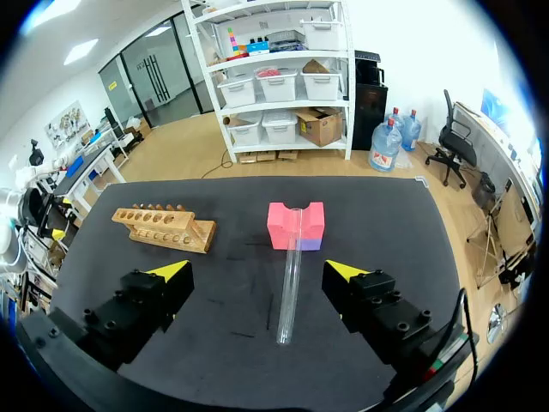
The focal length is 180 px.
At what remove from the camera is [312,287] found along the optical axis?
0.824 ft

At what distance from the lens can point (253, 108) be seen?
53.70 inches

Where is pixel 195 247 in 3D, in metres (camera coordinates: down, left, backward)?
(0.091, 0.128, -0.318)

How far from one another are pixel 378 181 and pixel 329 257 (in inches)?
9.09

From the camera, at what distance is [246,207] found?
1.263 ft

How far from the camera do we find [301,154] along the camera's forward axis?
173.8cm

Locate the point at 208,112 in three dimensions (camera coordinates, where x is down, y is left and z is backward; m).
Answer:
(-1.725, 1.082, -3.222)

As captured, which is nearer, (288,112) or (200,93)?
(288,112)

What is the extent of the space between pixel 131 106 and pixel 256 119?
3780 mm

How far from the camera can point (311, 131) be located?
4.800ft

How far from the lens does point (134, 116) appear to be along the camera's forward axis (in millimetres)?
3307

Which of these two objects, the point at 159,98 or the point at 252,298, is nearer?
the point at 252,298

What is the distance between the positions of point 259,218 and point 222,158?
1754 millimetres

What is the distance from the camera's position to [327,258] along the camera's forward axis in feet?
0.916

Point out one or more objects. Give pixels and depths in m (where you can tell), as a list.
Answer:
- pink block [280,228]: 0.254 m
- test tube [288,282]
- wooden rack [164,228]

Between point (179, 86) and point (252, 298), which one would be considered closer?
point (252, 298)

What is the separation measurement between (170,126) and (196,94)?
86.7cm

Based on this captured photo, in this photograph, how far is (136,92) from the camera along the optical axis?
9.250 feet
